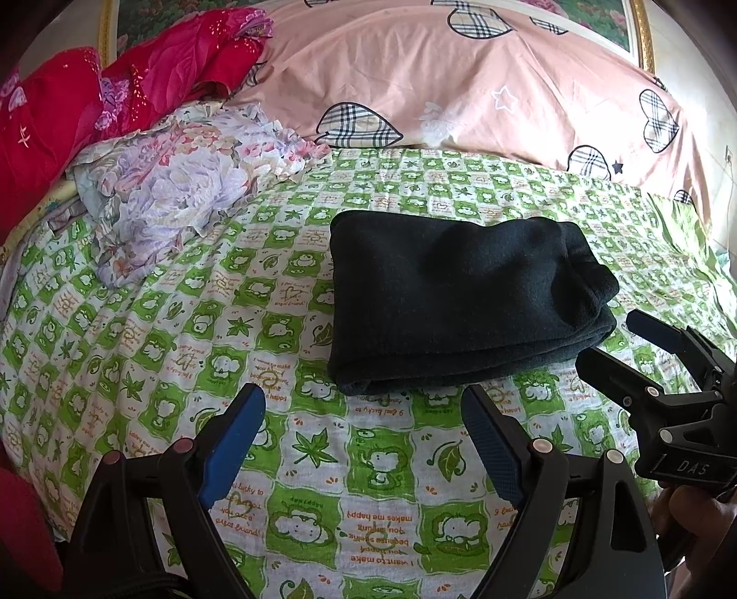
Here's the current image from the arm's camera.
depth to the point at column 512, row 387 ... 0.180 meters
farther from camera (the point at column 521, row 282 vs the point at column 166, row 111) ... The point at column 166, row 111
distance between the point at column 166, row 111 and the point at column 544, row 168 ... 0.725 meters
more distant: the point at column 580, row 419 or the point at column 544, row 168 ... The point at column 544, row 168
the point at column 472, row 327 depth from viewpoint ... 0.159 meters
